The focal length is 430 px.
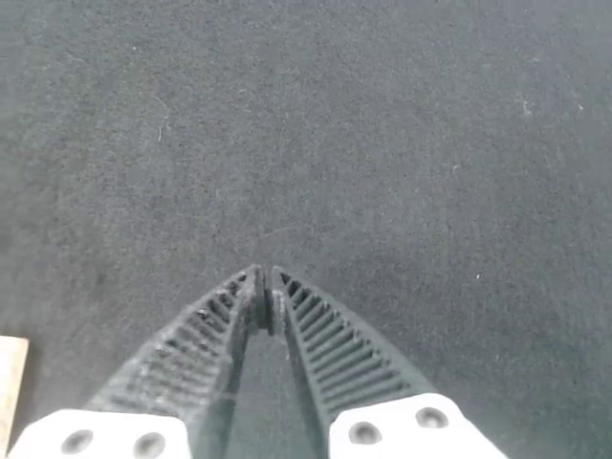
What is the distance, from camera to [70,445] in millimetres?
71

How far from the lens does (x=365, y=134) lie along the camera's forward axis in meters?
0.193

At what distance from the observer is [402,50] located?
208 mm

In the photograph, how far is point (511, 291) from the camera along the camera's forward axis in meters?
0.177

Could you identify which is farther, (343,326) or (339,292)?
(339,292)

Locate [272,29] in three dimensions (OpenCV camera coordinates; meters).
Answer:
(-0.013, -0.092, 0.205)

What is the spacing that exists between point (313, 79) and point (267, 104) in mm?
25

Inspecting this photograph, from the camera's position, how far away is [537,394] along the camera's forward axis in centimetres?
16.5

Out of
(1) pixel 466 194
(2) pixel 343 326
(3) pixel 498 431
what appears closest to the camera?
(2) pixel 343 326

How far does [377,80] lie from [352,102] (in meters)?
0.017

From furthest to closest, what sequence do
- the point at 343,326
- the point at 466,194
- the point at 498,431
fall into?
the point at 466,194
the point at 498,431
the point at 343,326

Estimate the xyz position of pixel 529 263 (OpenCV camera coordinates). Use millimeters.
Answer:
(95, 17, 182)

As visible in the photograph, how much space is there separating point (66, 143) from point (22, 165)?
19 millimetres

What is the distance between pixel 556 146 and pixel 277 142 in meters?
0.128

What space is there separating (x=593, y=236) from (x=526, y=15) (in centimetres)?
11.7

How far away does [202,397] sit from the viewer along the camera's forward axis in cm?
8.4

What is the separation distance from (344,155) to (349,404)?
4.89 inches

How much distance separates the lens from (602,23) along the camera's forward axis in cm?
22.5

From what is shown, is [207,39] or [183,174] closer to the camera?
[183,174]

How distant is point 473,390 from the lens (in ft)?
0.538

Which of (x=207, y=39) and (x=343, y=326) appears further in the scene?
(x=207, y=39)

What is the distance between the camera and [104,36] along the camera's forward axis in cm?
19.5

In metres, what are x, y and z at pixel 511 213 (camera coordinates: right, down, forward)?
(0.091, -0.004, 0.188)
